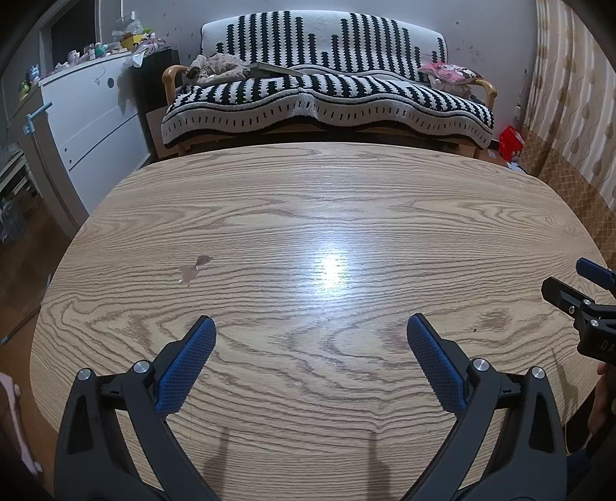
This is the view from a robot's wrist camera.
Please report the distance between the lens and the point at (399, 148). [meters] Approximately 0.416 m.
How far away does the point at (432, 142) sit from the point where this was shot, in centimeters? 94.1 cm.
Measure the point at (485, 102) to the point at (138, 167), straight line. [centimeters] I get 210.9 cm.
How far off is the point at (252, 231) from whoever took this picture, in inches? 10.4 in or so.
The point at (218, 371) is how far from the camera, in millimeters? It's 160 mm away.
